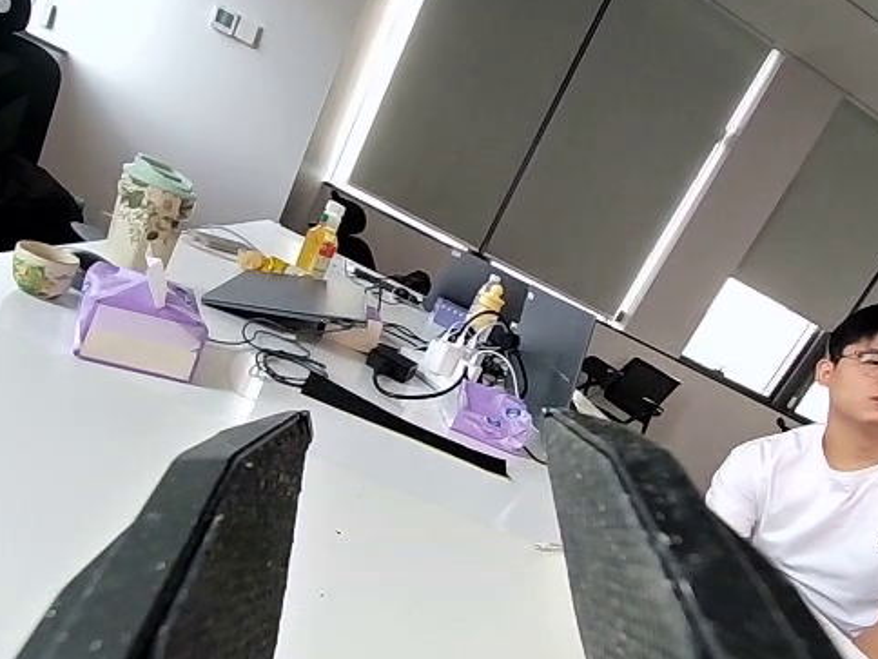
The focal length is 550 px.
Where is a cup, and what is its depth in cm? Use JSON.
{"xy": [44, 267], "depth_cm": 53.5}
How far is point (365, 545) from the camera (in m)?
0.420
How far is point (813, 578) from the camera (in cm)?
103.4
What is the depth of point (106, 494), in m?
0.341
